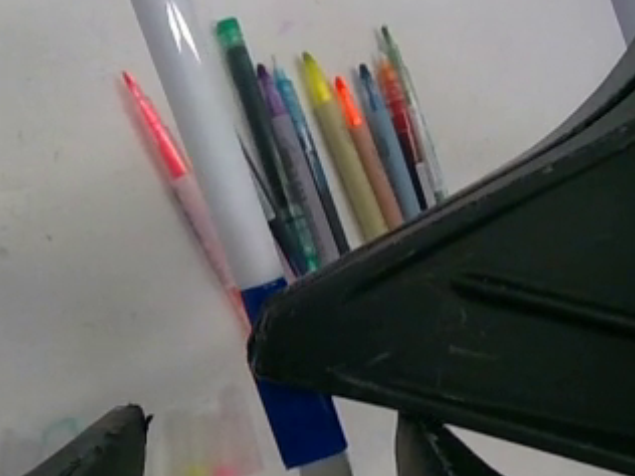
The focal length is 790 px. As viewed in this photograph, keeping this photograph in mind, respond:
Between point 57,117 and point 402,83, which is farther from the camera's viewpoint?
point 402,83

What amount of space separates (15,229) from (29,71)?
60 millimetres

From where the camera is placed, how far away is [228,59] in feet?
1.135

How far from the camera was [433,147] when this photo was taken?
432mm

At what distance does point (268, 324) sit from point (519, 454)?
0.330 metres

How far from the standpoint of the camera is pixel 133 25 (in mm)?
318

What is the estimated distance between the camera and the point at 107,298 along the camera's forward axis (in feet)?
0.918

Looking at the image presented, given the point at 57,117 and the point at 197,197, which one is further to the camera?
the point at 197,197

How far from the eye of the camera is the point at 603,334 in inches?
5.12

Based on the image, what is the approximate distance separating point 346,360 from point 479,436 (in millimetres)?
293

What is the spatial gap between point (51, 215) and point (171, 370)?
0.232 ft

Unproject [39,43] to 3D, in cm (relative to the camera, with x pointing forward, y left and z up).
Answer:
(28.8, 10.1, 7.0)

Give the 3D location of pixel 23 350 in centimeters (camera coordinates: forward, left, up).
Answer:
(25.5, 9.7, -3.7)

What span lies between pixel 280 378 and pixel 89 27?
0.217m

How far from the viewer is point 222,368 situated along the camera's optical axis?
30.5cm

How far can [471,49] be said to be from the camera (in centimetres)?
48.4

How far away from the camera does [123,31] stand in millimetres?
314

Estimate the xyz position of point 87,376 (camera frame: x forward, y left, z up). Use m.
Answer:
(0.267, 0.079, -0.048)

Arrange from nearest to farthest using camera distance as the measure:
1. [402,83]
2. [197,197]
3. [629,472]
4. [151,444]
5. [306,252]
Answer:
[629,472], [151,444], [197,197], [306,252], [402,83]

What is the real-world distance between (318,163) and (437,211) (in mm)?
223

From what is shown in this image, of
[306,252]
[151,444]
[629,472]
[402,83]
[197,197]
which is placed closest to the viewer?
[629,472]

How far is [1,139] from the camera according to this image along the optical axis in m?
0.269

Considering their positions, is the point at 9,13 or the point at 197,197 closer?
the point at 9,13
